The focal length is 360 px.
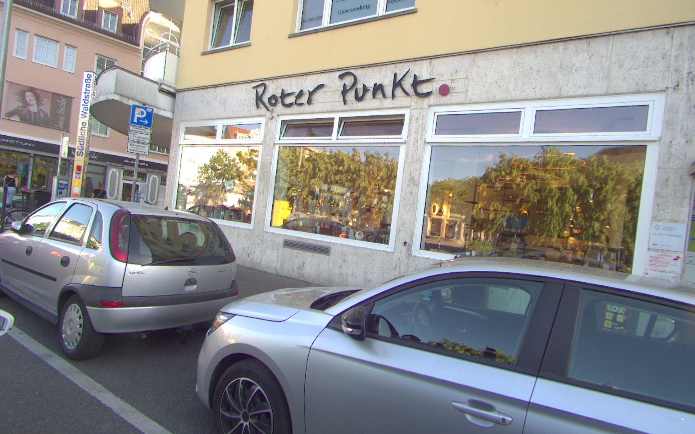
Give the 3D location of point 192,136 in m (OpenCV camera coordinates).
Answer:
(-4.54, -2.51, 10.35)

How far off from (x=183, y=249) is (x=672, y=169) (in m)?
6.05

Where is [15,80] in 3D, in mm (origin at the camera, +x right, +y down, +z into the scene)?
(-19329, -8152, 20712)

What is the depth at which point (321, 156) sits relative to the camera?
50.1ft

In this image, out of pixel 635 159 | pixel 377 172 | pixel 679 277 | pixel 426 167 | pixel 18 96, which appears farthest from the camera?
pixel 18 96

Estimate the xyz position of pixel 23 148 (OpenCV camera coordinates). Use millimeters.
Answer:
(-19275, -4436, 21143)

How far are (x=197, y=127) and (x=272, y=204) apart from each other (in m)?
3.51

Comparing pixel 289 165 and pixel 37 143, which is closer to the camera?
pixel 289 165

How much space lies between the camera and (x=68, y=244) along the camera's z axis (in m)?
3.46

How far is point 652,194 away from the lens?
15.7 ft

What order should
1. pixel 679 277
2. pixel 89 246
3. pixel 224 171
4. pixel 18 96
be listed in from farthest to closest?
pixel 18 96 > pixel 224 171 > pixel 679 277 > pixel 89 246

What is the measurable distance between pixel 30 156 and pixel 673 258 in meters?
29.1

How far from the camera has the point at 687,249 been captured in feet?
15.0

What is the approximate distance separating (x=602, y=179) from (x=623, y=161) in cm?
334

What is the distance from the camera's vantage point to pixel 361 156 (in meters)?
14.5

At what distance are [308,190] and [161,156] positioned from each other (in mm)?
12948

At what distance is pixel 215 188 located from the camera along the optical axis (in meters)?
9.96

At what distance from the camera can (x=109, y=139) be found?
23740 millimetres

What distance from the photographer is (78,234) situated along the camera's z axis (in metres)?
3.67

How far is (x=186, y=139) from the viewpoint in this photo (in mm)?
10165

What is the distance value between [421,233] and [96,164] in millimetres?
25050

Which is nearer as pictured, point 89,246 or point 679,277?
point 89,246

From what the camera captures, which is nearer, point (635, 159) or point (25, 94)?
point (635, 159)
